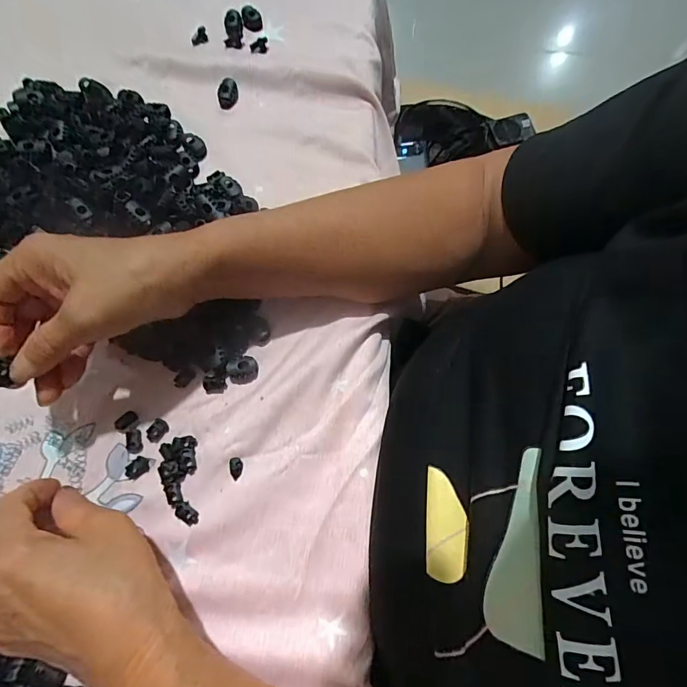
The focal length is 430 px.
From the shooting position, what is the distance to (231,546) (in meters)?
0.290

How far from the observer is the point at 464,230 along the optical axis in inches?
11.70

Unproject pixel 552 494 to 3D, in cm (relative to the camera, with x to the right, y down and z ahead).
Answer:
(8.1, 5.9, 16.7)

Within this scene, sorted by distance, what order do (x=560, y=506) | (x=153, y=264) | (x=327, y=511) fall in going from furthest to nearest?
(x=327, y=511)
(x=153, y=264)
(x=560, y=506)

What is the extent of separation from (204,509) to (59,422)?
129 mm

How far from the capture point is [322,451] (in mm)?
301

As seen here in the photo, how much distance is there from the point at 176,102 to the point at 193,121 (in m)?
0.031

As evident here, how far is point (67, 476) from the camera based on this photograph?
12.07 inches

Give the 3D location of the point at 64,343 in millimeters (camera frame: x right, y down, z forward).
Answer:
(-159, 0, 245)

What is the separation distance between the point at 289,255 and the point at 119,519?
0.190 meters

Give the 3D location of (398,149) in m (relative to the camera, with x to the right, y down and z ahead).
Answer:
(0.081, -0.283, 0.627)

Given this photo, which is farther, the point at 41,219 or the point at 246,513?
the point at 41,219

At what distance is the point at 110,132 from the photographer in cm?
35.7

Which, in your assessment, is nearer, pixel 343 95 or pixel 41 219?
pixel 41 219

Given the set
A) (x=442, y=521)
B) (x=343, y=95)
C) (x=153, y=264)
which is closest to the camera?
(x=442, y=521)

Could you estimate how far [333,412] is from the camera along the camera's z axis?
31.0 centimetres

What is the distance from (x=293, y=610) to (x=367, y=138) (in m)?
0.371

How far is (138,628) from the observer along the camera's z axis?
21.5cm

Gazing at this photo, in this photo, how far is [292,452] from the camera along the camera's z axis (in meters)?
0.302

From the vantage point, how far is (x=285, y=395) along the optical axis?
0.313 m

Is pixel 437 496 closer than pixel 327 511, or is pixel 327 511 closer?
pixel 437 496

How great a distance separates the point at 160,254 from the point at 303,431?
0.490 feet

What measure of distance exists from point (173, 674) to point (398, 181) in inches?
12.34
